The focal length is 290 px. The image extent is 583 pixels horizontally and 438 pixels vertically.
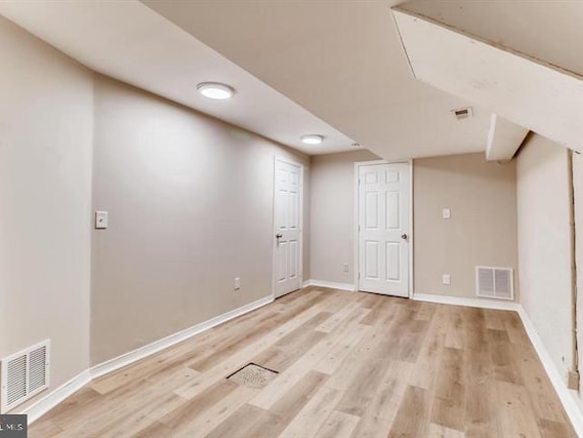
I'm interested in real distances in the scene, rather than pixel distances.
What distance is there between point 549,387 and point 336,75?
2537 millimetres

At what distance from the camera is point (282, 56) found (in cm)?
151

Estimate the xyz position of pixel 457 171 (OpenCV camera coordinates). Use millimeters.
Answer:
(2289, -650, 4078)

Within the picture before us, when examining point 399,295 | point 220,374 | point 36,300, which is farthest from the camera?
point 399,295

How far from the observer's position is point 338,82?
6.04ft

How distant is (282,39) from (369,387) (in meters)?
2.20

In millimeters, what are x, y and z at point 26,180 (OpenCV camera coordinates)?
(-1542, -225, 1641)

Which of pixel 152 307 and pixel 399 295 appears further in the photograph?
pixel 399 295

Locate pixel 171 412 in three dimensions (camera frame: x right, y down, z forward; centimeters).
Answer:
(-72, 117, 173)

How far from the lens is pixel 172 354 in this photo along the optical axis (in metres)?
2.47

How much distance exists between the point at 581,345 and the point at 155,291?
2939 millimetres

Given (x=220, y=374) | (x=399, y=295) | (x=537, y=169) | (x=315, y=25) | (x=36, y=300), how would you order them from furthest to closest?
(x=399, y=295), (x=537, y=169), (x=220, y=374), (x=36, y=300), (x=315, y=25)

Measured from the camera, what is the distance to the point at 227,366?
228 centimetres

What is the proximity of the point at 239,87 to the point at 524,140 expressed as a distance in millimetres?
2845

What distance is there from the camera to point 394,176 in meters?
4.48

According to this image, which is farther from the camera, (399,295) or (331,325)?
(399,295)

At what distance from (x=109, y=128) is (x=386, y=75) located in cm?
201

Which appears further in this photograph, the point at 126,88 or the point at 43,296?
the point at 126,88

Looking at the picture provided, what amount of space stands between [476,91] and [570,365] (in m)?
1.74

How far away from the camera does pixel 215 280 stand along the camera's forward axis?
10.3 ft

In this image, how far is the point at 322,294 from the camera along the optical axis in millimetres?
4475

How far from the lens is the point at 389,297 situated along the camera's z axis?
14.3 ft

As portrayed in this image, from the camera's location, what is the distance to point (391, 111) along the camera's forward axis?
2379 millimetres
